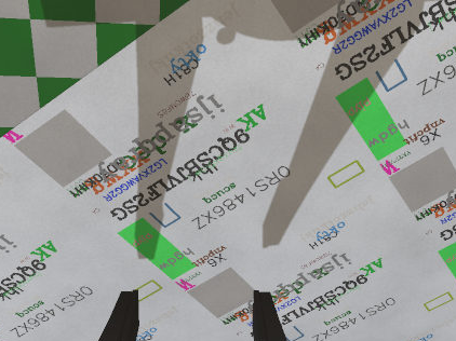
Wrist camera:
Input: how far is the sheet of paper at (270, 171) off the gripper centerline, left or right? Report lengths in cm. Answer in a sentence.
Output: For the fingers to line up with the sheet of paper at (270, 171), the hand should shift 2.6 cm right.
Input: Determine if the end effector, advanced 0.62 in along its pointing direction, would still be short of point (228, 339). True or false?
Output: True.
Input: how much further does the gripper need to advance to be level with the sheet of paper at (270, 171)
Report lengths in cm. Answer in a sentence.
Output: The sheet of paper at (270, 171) lies ahead of the gripper tips, along the gripper axis, by 0.8 cm.
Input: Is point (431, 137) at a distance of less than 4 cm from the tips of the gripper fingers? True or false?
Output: False.
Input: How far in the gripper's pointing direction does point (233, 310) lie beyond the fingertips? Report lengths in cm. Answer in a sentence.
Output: The axial distance from the jaws to point (233, 310) is 2.6 cm.
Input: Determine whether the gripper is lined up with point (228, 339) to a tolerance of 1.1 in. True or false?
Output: False.
